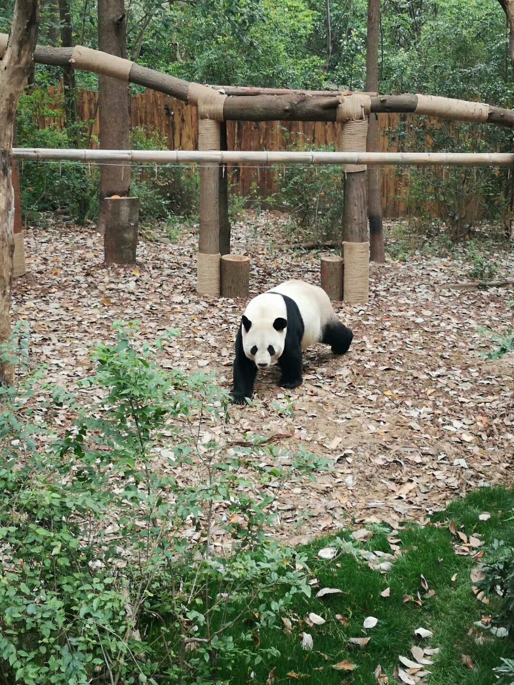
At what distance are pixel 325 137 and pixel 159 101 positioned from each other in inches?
131

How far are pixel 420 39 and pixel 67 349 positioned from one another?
1172cm

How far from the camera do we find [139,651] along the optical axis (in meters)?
2.40

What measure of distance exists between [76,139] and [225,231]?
4.95m

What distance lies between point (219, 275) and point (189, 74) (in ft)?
28.2

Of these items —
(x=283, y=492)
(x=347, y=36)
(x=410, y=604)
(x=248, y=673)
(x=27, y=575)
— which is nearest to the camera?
(x=27, y=575)

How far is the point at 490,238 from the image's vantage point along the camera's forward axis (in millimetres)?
11102

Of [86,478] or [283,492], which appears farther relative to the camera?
[283,492]

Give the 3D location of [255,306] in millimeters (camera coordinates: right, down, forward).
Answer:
(-10, -303, 6090)

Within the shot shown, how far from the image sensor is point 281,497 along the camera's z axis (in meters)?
4.64

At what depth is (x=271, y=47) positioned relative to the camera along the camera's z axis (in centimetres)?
1519

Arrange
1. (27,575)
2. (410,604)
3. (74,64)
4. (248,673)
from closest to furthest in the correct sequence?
(27,575) → (248,673) → (410,604) → (74,64)

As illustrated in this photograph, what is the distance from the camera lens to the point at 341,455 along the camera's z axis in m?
5.10

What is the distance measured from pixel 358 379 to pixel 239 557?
147 inches

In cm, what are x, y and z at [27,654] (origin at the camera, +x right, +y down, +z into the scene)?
(-67, 91, 213)

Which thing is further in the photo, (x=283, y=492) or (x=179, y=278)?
(x=179, y=278)

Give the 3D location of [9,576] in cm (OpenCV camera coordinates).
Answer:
(-75, 71, 221)

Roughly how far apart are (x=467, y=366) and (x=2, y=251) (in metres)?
4.27

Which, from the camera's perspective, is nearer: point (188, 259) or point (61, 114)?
point (188, 259)

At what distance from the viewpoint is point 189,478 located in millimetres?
4637

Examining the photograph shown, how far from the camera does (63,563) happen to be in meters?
2.38

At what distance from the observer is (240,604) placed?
11.1 feet

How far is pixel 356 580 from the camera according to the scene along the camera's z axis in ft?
12.2
